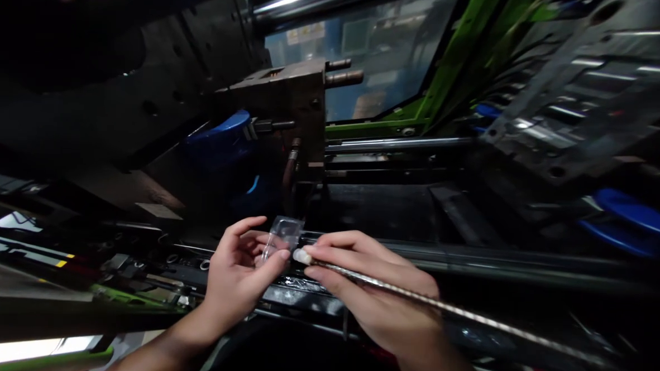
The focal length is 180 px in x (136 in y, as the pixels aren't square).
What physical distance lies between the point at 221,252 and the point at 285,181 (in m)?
0.19

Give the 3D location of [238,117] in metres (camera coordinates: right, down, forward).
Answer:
(-0.150, -0.155, 0.262)

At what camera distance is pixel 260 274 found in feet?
0.59

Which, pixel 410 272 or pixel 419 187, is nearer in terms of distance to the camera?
pixel 410 272

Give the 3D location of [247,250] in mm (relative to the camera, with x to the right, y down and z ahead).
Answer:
(-103, 113, 211)

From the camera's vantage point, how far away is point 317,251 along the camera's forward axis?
16.8 centimetres

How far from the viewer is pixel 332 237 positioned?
19.5 centimetres

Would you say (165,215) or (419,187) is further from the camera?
(419,187)

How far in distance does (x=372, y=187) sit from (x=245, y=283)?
1.01 metres

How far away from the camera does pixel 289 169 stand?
31.8 centimetres

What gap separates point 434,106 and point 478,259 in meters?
0.91

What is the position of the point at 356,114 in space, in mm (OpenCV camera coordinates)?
(341, -1354, 2784)

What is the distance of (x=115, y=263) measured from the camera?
38.6 cm

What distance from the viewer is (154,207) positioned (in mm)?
220

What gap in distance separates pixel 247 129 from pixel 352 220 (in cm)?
91.6

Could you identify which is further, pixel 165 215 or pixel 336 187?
pixel 336 187

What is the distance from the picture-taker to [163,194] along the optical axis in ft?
0.60

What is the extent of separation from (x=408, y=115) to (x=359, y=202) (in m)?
0.65

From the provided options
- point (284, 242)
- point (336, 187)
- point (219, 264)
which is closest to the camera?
point (219, 264)

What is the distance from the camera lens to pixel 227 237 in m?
0.18

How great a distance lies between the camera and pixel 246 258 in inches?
8.22

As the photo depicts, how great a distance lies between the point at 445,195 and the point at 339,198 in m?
0.46

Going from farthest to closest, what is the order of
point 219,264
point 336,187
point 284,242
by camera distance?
point 336,187, point 284,242, point 219,264
